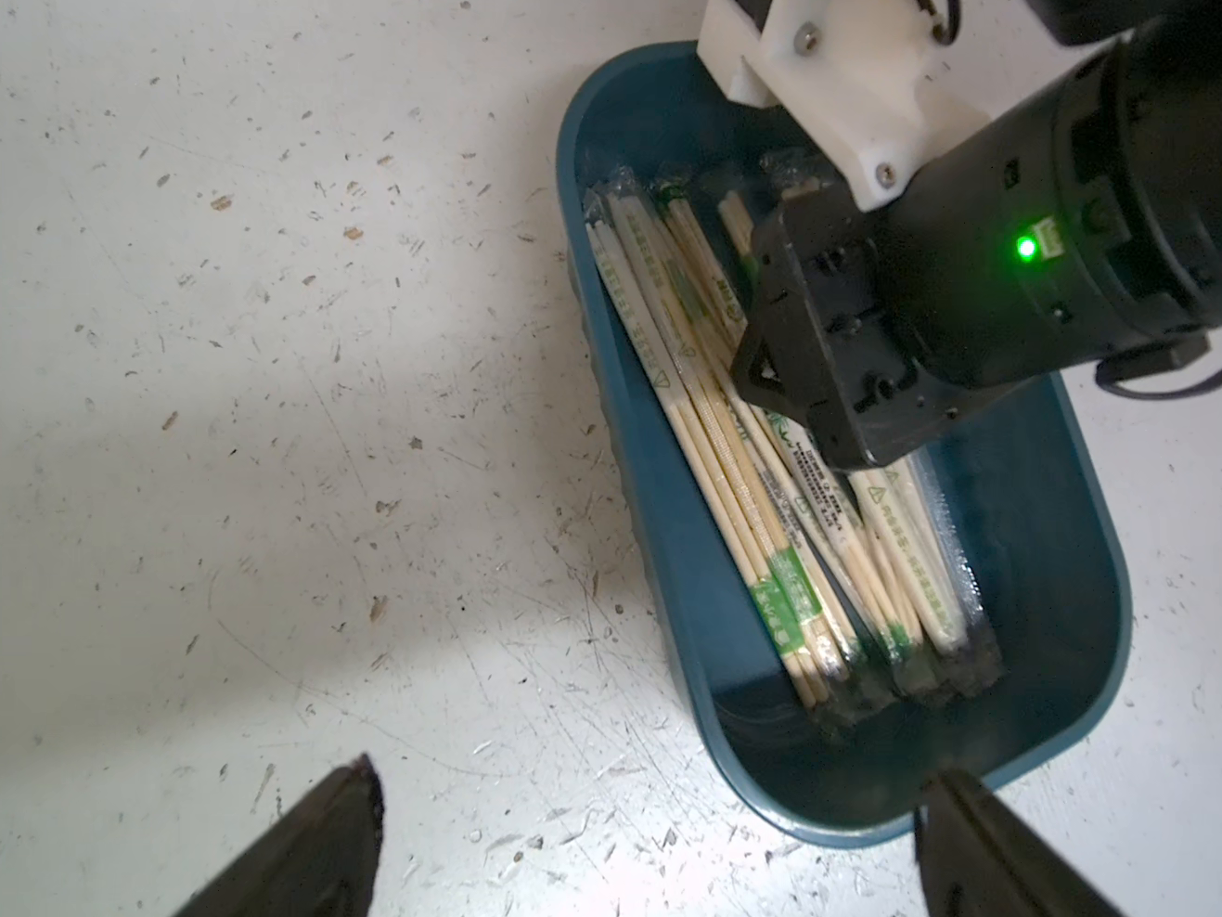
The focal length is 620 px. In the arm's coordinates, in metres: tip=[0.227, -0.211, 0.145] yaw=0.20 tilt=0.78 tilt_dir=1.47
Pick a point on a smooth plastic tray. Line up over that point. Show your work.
Smooth plastic tray: at (651, 119)
Going straight down, the gripper lands at: (548, 702)
Error right in the picture: about 0.024 m
Error up in the picture: about 0.196 m
Picture right, in the arm's axes = (cos(yaw), sin(yaw)) = (cos(0.20), sin(0.20)) = (0.980, 0.199)
Picture up, in the arm's axes = (-sin(yaw), cos(yaw)) = (-0.199, 0.980)
Move = error right * picture right + error up * picture up = 0.024 * (0.980, 0.199) + 0.196 * (-0.199, 0.980) = (-0.015, 0.197) m
Target = tip + move = (0.227, -0.211) + (-0.015, 0.197) = (0.212, -0.014) m
Distance to move = sqrt((-0.015)^2 + 0.197^2) = 0.198 m
Lined up before the move (within 0.02 m)? 0.198 >= 0.02, so no
